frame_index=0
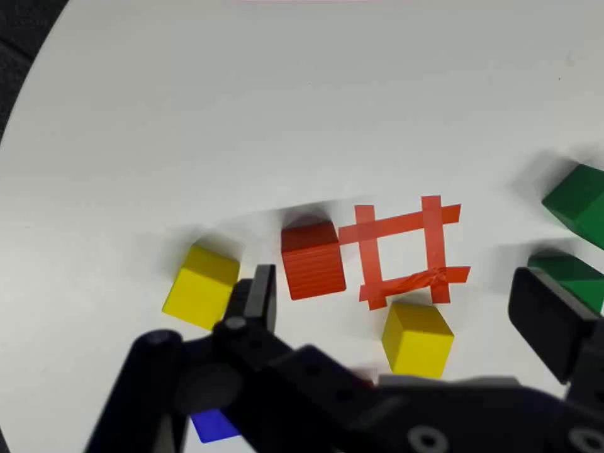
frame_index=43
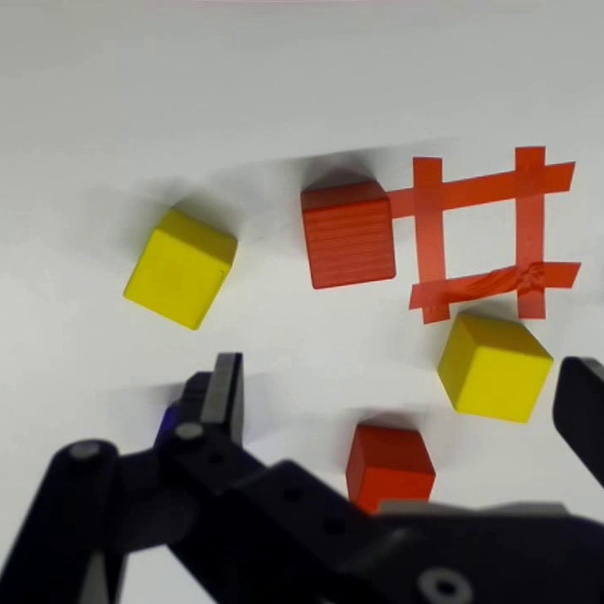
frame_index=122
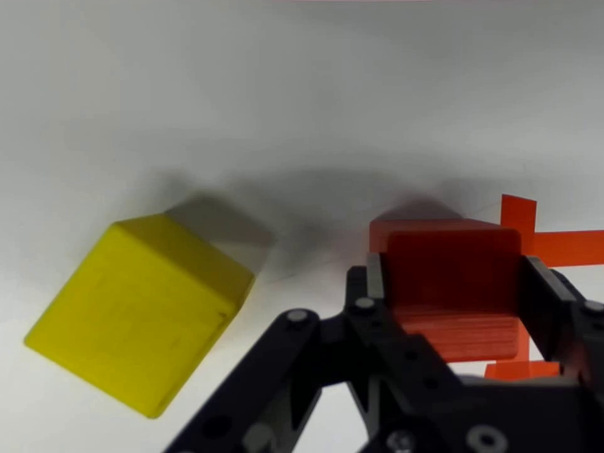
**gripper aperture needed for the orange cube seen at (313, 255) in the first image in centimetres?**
4.8cm.

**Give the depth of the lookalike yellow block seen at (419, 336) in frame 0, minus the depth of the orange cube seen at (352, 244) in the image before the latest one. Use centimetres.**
7.2cm.

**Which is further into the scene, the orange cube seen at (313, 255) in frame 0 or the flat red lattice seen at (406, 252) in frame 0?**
The flat red lattice.

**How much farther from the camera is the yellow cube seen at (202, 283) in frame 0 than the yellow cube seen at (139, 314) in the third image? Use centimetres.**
22.6cm.

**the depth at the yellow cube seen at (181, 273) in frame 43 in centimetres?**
33.5cm.

